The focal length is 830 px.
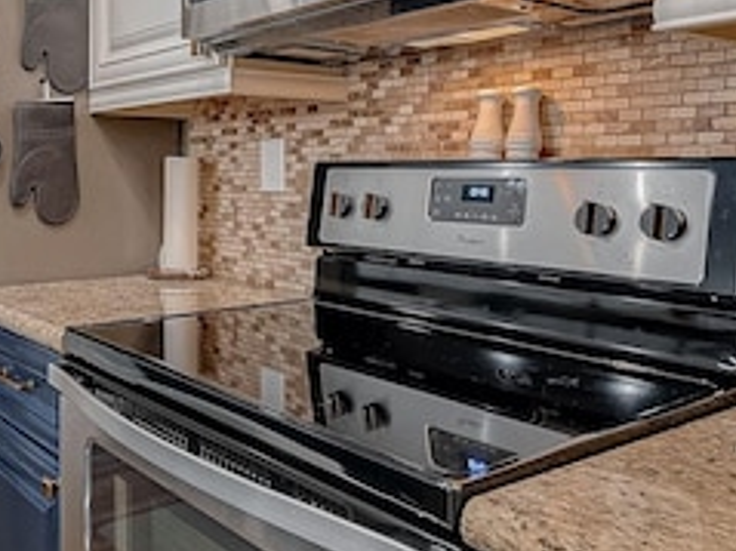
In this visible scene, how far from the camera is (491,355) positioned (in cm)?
130

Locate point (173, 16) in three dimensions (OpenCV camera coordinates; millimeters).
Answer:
(-378, -510, 1549)

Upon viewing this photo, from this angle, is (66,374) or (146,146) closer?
(66,374)

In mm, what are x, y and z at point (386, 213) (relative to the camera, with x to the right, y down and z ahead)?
(20, -113, 1514)

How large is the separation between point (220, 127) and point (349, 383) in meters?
1.06

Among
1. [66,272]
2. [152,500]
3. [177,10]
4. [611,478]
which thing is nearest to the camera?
[611,478]

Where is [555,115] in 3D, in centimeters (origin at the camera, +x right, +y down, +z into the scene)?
(28, -26, 140)

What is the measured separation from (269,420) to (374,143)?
87 centimetres

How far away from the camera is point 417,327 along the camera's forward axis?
1445 millimetres

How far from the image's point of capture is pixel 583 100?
4.48 ft

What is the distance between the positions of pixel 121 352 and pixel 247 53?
64 cm

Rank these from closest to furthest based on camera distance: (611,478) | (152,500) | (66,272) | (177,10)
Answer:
(611,478) → (152,500) → (177,10) → (66,272)

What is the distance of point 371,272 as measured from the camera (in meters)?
1.55

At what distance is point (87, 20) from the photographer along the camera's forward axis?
5.96 feet

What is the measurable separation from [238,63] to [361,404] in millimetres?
756

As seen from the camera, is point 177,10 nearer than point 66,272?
Yes

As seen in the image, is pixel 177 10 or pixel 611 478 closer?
pixel 611 478

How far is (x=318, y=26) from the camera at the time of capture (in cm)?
129

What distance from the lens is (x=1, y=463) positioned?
159cm

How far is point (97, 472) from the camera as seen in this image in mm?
1230

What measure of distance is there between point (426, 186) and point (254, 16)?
0.41m

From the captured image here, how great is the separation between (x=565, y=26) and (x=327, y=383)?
67 cm

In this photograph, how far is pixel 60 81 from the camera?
1.79 meters
